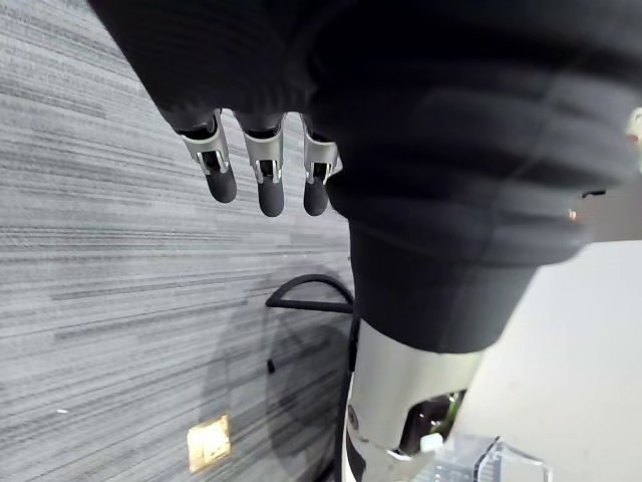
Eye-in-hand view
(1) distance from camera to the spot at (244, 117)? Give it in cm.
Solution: Depth: 11.5 centimeters.
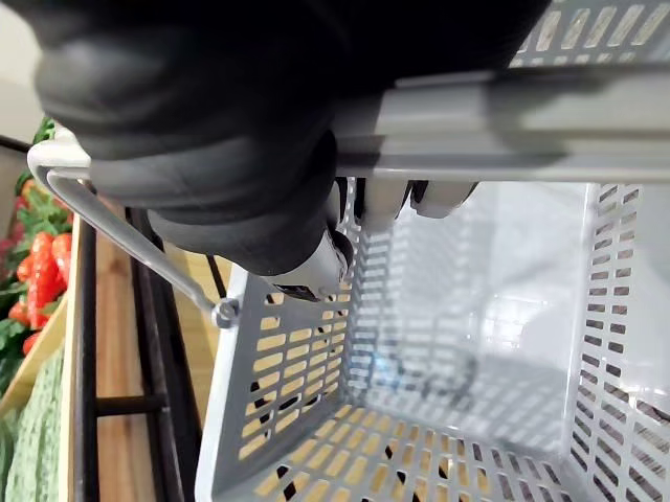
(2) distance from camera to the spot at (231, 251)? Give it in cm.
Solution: Depth: 7.1 centimeters.
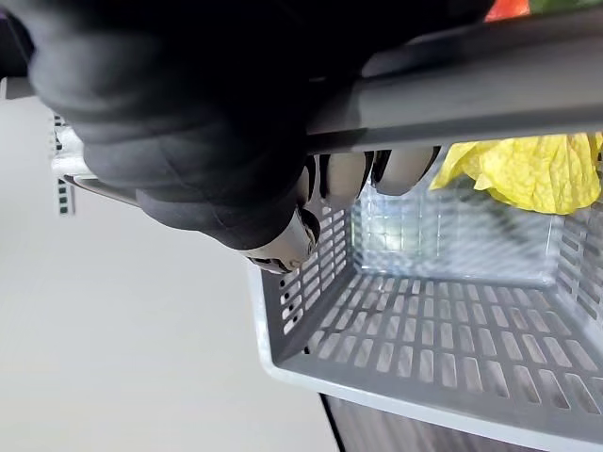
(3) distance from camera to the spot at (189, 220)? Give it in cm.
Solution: Depth: 7.2 centimeters.
